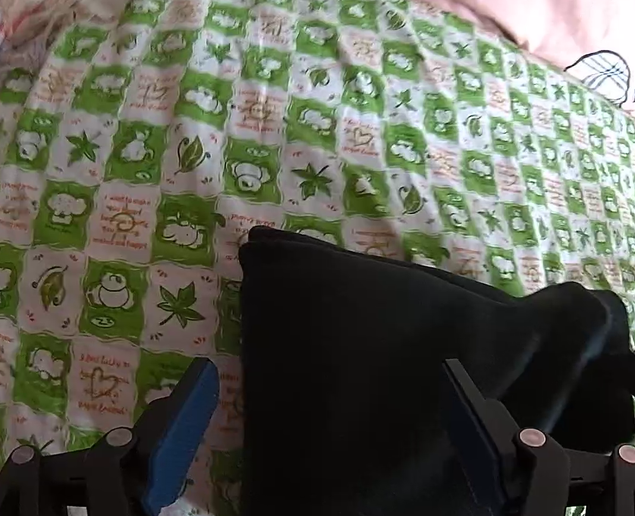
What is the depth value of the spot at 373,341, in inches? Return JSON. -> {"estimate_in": 5.9}
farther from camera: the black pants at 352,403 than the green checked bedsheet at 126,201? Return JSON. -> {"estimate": false}
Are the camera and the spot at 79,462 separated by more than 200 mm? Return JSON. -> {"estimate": false}
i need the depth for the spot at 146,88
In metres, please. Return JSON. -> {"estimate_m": 0.222}
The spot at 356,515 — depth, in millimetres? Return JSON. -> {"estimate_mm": 119}
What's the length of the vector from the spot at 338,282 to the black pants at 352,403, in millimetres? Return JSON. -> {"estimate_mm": 52}
